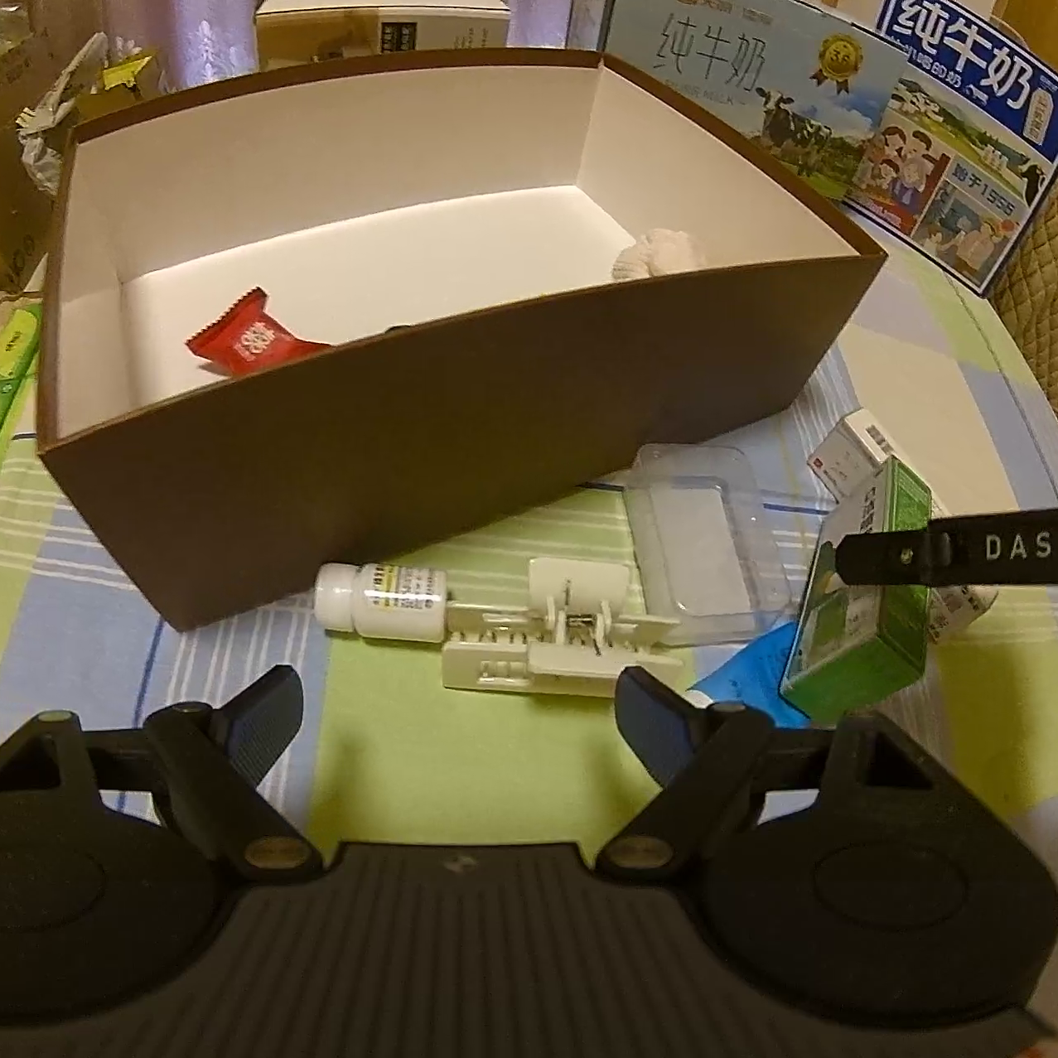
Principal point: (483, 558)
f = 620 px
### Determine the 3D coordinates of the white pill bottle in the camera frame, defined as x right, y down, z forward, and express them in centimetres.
-3.0, 2.6, 21.5

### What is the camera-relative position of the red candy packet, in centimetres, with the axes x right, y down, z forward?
-10.3, -8.7, 27.3

